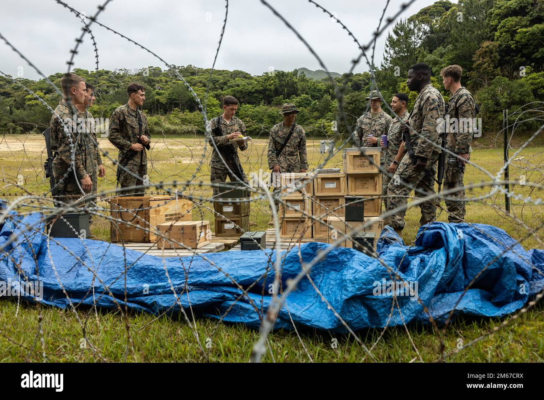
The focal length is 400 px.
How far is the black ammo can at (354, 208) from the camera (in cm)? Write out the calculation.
Edges: (354, 197), (354, 221)
Physical span: about 32.2 cm
Apparent span = 221 - 197 = 24 px
Depth = focal length * physical span / apparent span = 400 * 32.2 / 24 = 536.7 cm
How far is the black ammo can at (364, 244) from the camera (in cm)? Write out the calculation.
Edges: (370, 232), (370, 256)
Physical span: about 26.3 cm
Apparent span = 256 - 232 = 24 px
Depth = focal length * physical span / apparent span = 400 * 26.3 / 24 = 438.3 cm
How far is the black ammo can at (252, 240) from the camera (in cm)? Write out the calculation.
Edges: (239, 240), (265, 240)
Physical span: about 31.2 cm
Apparent span = 265 - 239 = 26 px
Depth = focal length * physical span / apparent span = 400 * 31.2 / 26 = 480.0 cm
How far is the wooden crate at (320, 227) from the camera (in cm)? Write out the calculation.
Edges: (320, 217), (320, 238)
Physical span: about 32.9 cm
Apparent span = 238 - 217 = 21 px
Depth = focal length * physical span / apparent span = 400 * 32.9 / 21 = 626.7 cm
